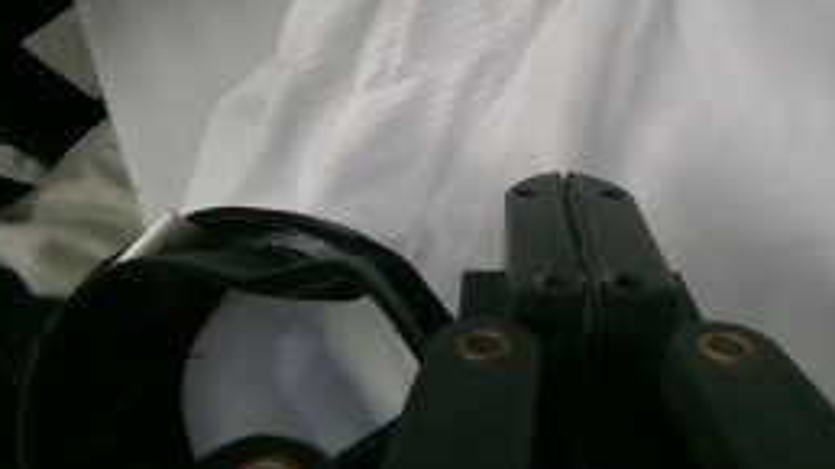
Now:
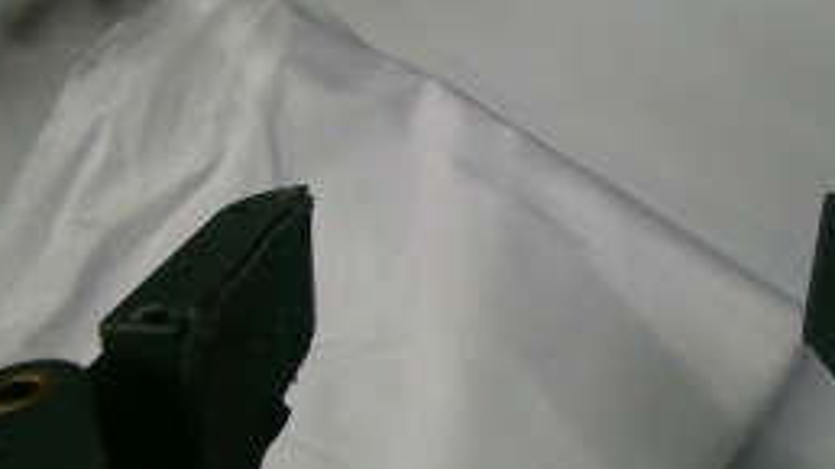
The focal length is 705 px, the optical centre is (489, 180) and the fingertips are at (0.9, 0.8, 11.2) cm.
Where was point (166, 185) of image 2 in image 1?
[518, 4]
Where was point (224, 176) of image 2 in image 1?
out of view
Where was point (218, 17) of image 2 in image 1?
out of view
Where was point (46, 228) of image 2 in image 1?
[349, 67]
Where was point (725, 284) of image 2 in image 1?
out of view
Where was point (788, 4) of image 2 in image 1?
out of view
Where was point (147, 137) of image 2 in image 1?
out of view
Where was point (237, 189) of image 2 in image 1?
out of view
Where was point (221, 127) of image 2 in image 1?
out of view
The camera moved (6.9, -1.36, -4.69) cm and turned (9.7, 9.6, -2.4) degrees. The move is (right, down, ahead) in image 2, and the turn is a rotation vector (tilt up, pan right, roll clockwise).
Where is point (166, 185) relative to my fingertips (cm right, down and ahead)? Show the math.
Match in image 1: (518, 4)
Lens distortion: small
Corrected for the turn = (518, 4) rotated by (-9.7, -9.6, 2.4) degrees = (405, 125)
Disparity in x = 405 - 166 = 239 px
Pixels from centre = 405 - 489 = -84 px
Depth = (focal length · move right - pixels from centre · move ahead) / disparity = (705 · 6.9 - (-84) · (-4.69)) / 239 = (4864.5 - 393.96) / 239 = 4470.54 / 239 = 18.7 cm
Right of the camera = (x - centre x) · depth / focal length = (166 - 489) · 18.7 / 705 = -8.6 cm
Down from the camera = (y - centre y) · depth / focal length = (185 - 180) · 18.7 / 705 = 0.1 cm
From the fingertips = (right, down, depth) - fingertips = (-8.6, 0.1, 18.7) - (0.9, 0.8, 11.2) = (-9.5, -0.7, 7.5) cm
If I closed now, would that point be between the fingertips? no
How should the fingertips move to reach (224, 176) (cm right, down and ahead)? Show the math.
Match in image 1: out of view, so can't triangulate
Estimated depth ≈ 19.2 cm
Right of the camera = (x - centre x) · depth / focal length = (224 - 489) · 19.2 / 705 = -7.2 cm
Down from the camera = (y - centre y) · depth / focal length = (176 - 180) · 19.2 / 705 = -0.1 cm
From the fingertips = (right, down, depth) - fingertips = (-7.2, -0.1, 19.2) - (0.9, 0.8, 11.2) = (-8.1, -0.9, 8.0) cm
If I closed now, would that point be between the fingertips? no
